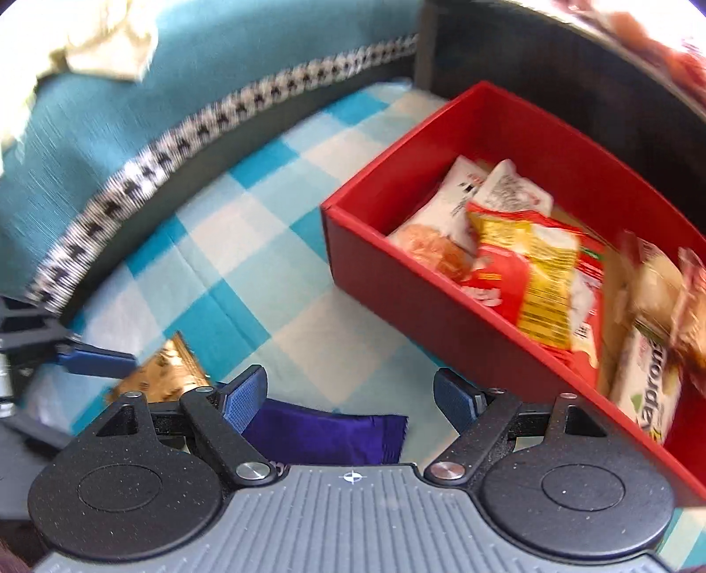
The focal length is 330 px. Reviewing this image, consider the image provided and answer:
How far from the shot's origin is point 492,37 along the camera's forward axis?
19.7cm

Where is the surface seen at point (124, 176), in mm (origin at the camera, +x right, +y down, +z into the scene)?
(-133, -71, 150)

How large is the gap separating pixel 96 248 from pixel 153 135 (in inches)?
3.11

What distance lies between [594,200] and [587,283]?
73 mm

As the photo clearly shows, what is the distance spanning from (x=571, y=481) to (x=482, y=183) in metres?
0.20

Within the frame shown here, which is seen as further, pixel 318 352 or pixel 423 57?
pixel 423 57

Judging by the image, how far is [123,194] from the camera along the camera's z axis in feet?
0.49

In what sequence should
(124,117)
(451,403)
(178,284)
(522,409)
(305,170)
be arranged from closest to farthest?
(522,409) < (451,403) < (124,117) < (178,284) < (305,170)

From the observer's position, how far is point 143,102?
14.6 centimetres

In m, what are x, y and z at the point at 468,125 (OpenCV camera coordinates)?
(0.086, -0.127, 0.209)

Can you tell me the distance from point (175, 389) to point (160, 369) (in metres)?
0.02

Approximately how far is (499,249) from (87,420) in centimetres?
27.7

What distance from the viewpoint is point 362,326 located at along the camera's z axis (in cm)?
18.6

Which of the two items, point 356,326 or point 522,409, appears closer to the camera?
point 522,409

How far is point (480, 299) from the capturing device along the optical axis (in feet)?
0.49

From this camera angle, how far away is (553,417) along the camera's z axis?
71 millimetres

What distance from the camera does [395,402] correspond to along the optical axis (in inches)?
6.58

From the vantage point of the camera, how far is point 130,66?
127mm

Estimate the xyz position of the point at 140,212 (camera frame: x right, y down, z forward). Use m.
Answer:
(-0.149, -0.060, 0.193)

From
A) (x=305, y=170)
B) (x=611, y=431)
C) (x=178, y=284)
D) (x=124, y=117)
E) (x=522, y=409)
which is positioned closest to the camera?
(x=611, y=431)

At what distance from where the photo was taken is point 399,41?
28.4 centimetres

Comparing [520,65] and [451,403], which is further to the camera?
[520,65]

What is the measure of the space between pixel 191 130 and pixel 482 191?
0.20m
